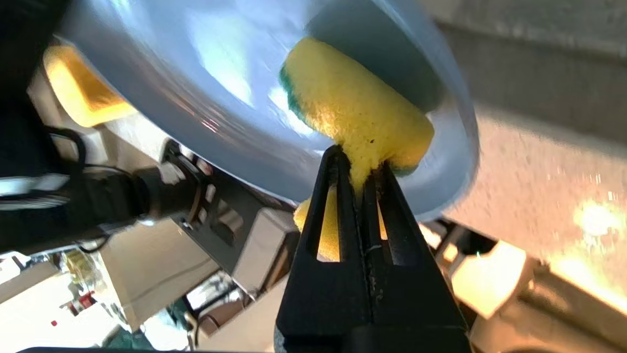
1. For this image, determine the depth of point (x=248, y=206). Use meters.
0.527 meters.
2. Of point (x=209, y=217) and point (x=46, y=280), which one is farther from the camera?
Point (x=46, y=280).
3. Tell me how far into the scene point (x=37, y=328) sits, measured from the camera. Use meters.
3.212 meters.
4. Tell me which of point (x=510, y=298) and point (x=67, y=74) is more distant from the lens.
Point (x=67, y=74).
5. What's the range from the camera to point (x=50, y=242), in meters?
0.386 meters.
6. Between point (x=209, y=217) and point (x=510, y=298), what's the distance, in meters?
0.930 meters.
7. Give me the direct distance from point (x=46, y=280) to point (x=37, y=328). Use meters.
0.411 meters.
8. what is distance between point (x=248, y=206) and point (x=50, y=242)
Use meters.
0.237 meters.
